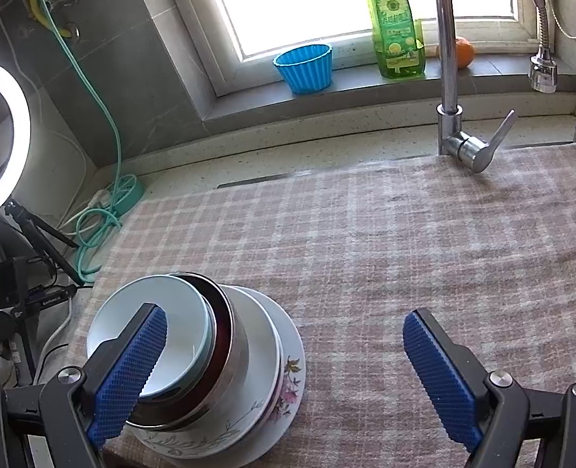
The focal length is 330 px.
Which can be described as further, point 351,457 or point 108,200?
point 108,200

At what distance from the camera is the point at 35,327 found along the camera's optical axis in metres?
0.440

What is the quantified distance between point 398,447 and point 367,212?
277 mm

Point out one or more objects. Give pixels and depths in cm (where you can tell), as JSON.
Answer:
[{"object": "blue bowl", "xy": [170, 309]}, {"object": "blue cup", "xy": [305, 66], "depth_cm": 51.2}, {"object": "cloth", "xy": [440, 246], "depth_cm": 34.0}, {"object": "tap", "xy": [448, 44], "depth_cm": 31.2}, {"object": "floral plate", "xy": [276, 394], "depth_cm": 24.5}]

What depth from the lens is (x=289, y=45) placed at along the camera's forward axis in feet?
2.021

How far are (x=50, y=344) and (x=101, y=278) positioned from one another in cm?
16.5

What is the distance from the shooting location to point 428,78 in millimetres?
495

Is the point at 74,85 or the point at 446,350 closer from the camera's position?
the point at 446,350

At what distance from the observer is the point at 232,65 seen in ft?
2.094

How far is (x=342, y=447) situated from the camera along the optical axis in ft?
0.789

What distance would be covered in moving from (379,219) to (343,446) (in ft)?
0.862

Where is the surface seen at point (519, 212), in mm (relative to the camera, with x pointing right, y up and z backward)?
(289, 23, -332)

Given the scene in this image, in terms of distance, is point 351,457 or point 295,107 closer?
point 351,457

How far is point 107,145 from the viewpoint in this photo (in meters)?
0.690

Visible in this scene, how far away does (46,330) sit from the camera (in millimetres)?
475

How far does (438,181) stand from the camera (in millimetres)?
405

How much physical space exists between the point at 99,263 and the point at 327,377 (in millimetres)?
492

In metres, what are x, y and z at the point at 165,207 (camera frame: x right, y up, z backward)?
(-0.215, 0.045, -0.548)
